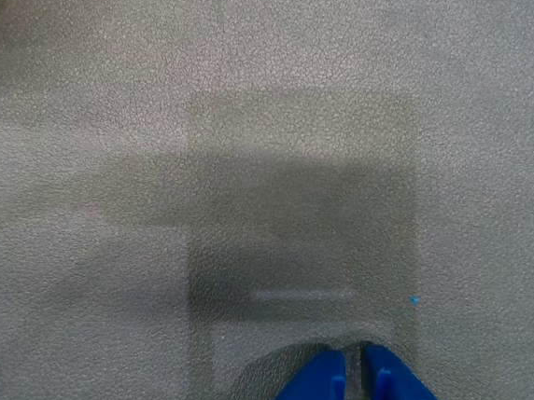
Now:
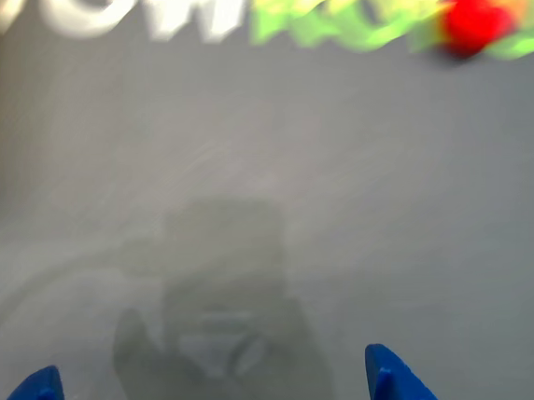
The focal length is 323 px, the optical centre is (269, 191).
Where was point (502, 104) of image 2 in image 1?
out of view
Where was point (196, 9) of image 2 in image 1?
out of view
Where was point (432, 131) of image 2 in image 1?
out of view
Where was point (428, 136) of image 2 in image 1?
out of view
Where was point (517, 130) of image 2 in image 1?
out of view
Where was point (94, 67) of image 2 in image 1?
out of view
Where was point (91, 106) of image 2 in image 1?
out of view
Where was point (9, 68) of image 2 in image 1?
out of view
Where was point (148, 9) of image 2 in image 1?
out of view
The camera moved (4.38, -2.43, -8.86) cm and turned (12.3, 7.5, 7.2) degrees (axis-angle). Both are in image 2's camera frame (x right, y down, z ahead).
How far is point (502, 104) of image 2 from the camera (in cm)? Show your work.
Match in image 1: out of view, so can't triangulate
Depth by eye ~ 22.5 cm
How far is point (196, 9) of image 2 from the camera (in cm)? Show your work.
Match in image 1: out of view, so can't triangulate
Depth by eye ~ 21.1 cm
